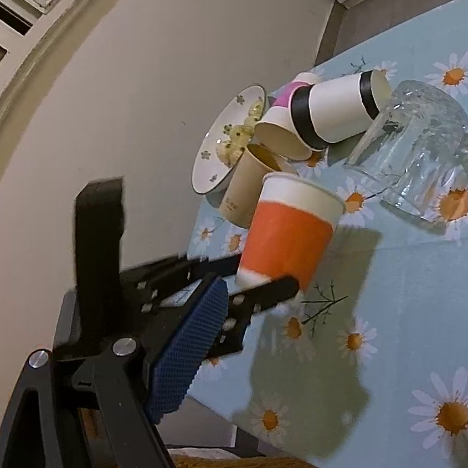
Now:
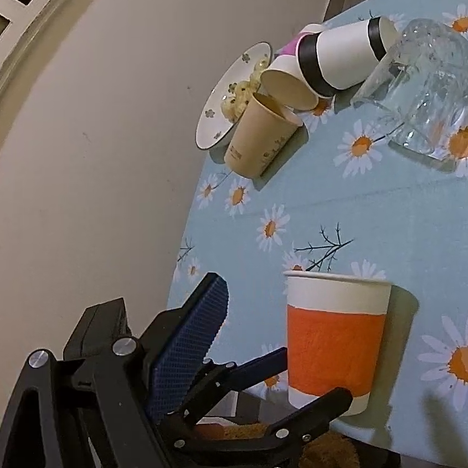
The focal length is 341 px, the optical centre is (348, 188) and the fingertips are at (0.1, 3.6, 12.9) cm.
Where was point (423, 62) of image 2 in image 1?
[414, 121]
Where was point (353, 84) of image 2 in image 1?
[346, 137]
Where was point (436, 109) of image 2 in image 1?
[427, 169]
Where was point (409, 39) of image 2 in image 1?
[400, 102]
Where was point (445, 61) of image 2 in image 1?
[435, 121]
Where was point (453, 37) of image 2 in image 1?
[444, 99]
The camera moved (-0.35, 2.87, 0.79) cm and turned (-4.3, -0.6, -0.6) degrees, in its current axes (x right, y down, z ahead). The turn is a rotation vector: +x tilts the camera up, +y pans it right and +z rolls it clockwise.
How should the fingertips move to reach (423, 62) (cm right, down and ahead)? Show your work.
Match in image 1: (414, 121)
Lens distortion: too large to triangulate
Depth ≈ 23.5 cm
Right of the camera ≈ 5.5 cm
Down from the camera ≈ -9.3 cm
From the fingertips = (right, down, depth) - fingertips = (5.5, -9.3, 23.5) - (0.1, 3.6, 12.9) = (5.4, -12.9, 10.6) cm
Would closing now pinch that exact spot? no
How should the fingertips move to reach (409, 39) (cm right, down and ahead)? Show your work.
Match in image 1: (400, 102)
Lens distortion: too large to triangulate
Depth ≈ 23.6 cm
Right of the camera ≈ 4.6 cm
Down from the camera ≈ -11.2 cm
From the fingertips = (right, down, depth) - fingertips = (4.6, -11.2, 23.6) - (0.1, 3.6, 12.9) = (4.5, -14.8, 10.7) cm
Would closing now pinch that exact spot? no
